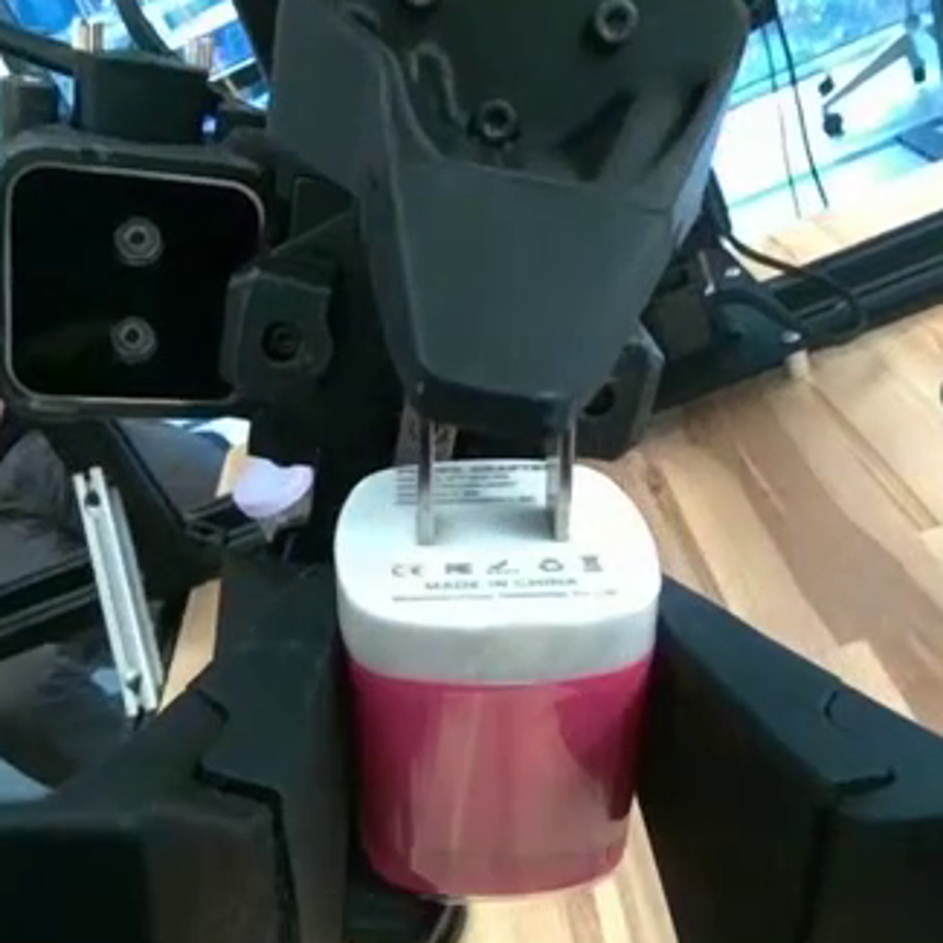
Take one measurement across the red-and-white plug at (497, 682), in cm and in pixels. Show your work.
Physical size ~ 4.4 cm
Edge pixels: (497, 462), (497, 898)
Size in the image = 898 - 462 = 436 px
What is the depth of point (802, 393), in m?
0.54
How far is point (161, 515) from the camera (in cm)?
61.1
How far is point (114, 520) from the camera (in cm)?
58.5
